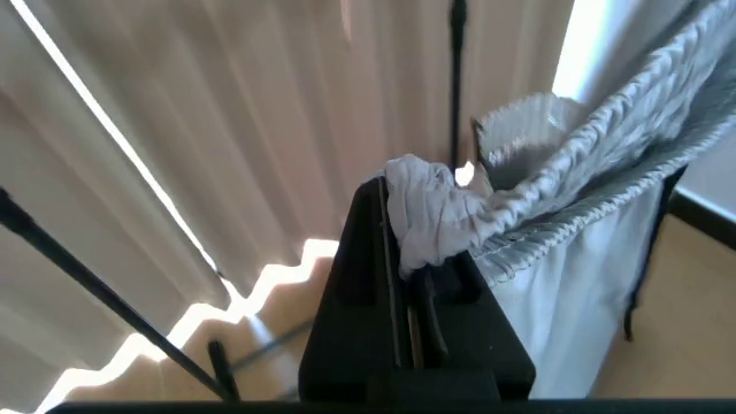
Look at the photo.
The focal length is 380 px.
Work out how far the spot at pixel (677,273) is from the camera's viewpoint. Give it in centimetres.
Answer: 105.9 centimetres.
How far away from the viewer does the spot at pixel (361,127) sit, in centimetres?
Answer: 103.2 centimetres.
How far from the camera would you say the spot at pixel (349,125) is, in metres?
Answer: 1.010 metres.
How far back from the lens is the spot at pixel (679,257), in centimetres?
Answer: 109.4 centimetres.
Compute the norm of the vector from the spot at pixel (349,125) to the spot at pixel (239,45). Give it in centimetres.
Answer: 35.0 centimetres.
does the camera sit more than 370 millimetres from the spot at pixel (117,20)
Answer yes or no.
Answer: Yes.
